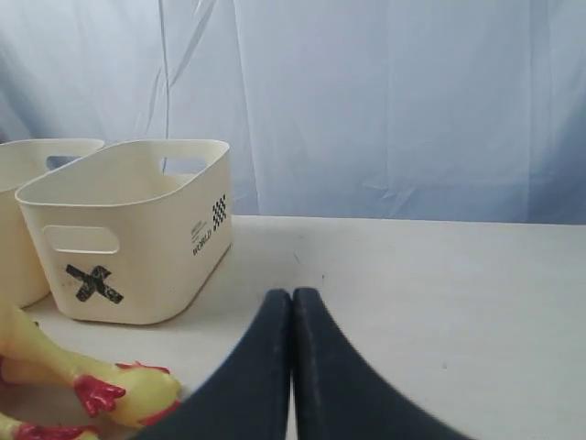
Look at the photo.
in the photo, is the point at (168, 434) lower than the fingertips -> Yes.
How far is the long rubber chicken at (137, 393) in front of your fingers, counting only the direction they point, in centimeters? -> 16.7cm.
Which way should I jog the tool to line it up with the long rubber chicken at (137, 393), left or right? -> Left.
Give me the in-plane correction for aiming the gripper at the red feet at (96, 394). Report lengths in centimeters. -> 13.4cm left, 16.6cm down.
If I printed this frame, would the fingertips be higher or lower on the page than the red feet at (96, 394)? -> Higher.
